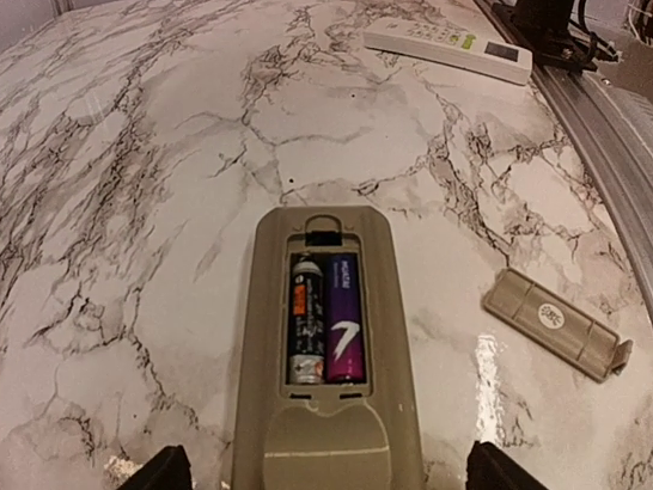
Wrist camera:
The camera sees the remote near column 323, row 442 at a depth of 0.084 m.
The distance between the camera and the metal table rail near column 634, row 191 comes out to 0.188 m.
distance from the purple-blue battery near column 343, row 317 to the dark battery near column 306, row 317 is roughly 0.011 m
